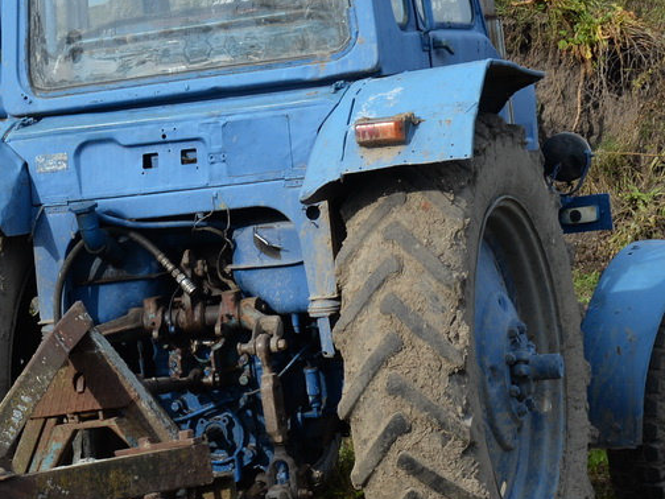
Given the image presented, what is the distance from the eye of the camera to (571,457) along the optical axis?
512cm

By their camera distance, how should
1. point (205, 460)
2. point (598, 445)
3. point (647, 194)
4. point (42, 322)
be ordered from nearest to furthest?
point (205, 460) < point (42, 322) < point (598, 445) < point (647, 194)

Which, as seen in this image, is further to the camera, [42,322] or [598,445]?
[598,445]

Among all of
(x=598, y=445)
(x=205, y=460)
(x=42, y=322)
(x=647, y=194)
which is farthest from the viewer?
(x=647, y=194)

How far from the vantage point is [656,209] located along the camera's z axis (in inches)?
418

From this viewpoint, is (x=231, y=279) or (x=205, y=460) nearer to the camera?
(x=205, y=460)

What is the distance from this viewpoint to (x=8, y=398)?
3.83 metres

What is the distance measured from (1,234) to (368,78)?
1194 millimetres

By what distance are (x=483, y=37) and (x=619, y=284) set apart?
108cm

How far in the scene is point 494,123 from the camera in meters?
4.77

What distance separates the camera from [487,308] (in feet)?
16.0

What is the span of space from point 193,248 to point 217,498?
3.19ft

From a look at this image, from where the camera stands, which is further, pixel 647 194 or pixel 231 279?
pixel 647 194

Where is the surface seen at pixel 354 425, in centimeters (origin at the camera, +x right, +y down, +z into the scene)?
(6, 48, 426)

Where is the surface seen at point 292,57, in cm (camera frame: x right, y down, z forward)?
(-13, -59, 483)

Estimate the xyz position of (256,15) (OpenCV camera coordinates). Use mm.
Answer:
(-240, -733, 4918)

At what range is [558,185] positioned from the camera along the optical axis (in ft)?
21.4

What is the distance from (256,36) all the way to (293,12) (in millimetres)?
136

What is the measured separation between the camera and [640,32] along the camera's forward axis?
11.5 meters

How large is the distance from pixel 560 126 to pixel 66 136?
7365mm

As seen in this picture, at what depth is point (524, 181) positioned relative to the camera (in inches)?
195

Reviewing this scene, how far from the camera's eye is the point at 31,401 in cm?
385

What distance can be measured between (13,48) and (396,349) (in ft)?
5.86
